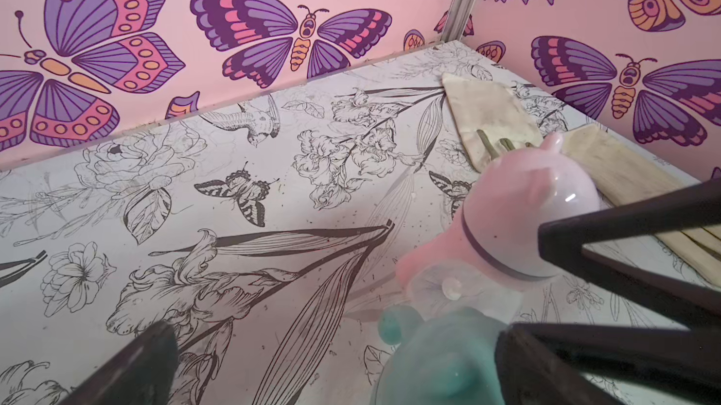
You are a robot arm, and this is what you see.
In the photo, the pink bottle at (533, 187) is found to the right of the gripper.
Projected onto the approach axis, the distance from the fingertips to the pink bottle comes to 3.4 inches.
